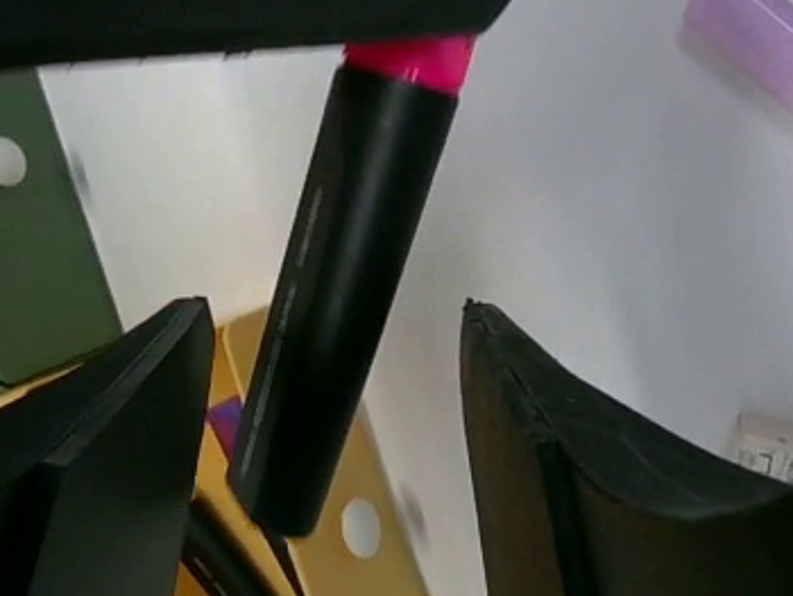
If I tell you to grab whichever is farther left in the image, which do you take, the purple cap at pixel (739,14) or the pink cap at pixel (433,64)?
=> the pink cap
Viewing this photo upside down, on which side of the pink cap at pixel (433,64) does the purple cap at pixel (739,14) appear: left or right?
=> left
